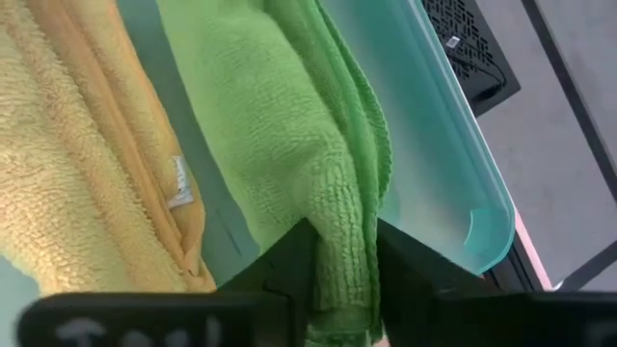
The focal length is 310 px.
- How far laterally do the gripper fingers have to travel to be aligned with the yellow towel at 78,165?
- The sideways correction needed to align the end effector with the yellow towel at 78,165 is 10.2 cm to the left.
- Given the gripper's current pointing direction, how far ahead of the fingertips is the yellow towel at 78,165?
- The axial distance from the jaws to the yellow towel at 78,165 is 2.1 cm.
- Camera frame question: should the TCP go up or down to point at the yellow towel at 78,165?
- In the camera picture, the vertical way to aim at the yellow towel at 78,165 is up.
